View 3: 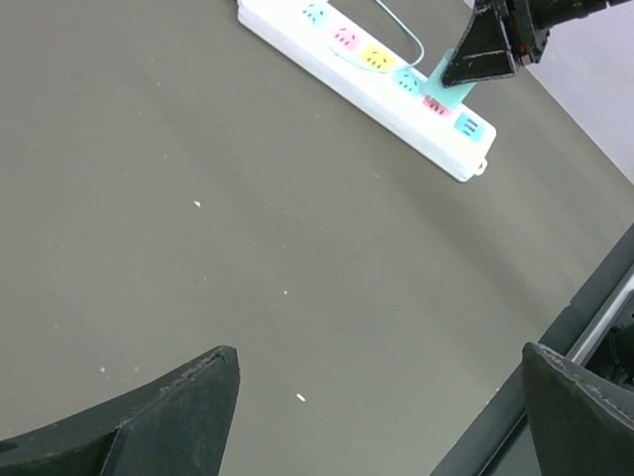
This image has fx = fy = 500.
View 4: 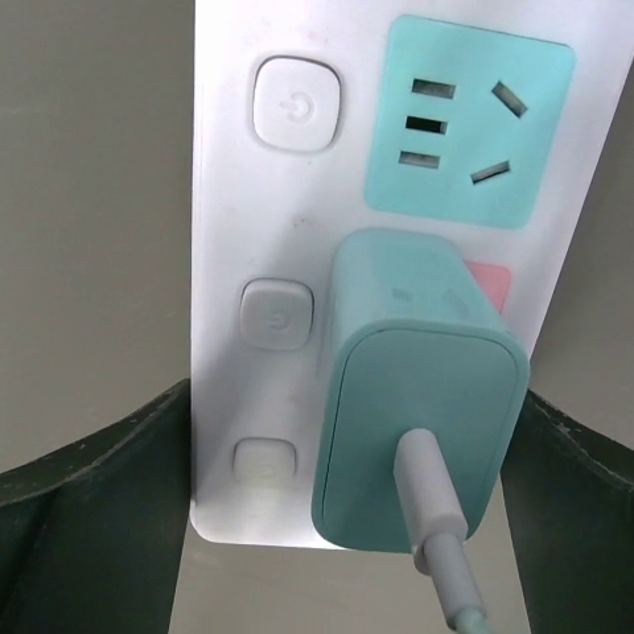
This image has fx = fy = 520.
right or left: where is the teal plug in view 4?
right
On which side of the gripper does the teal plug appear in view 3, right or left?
right
